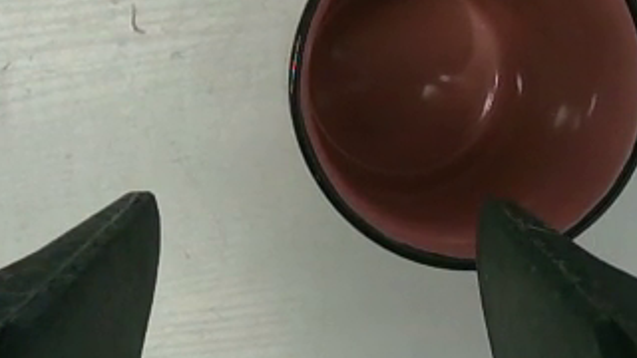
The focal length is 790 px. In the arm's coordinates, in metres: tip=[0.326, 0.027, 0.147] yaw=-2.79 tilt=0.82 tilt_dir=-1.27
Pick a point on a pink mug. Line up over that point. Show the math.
Pink mug: pixel (472, 78)
Going straight down, the gripper lands at: (311, 191)
Gap right in the picture ~ 0.065 m
Gap up in the picture ~ 0.026 m
Picture right, in the arm's axes = (cos(yaw), sin(yaw)) = (cos(-2.79), sin(-2.79)) = (-0.939, -0.344)
Picture up, in the arm's axes = (-sin(yaw), cos(yaw)) = (0.344, -0.939)
Move = gap right * picture right + gap up * picture up = 0.065 * (-0.939, -0.344) + 0.026 * (0.344, -0.939) = (-0.052, -0.047) m
New position = tip + move = (0.326, 0.027) + (-0.052, -0.047) = (0.274, -0.020) m
Distance to move = sqrt((-0.052)**2 + (-0.047)**2) = 0.070 m
Lined up before the move (within 0.02 m)? 0.070 >= 0.02, so no
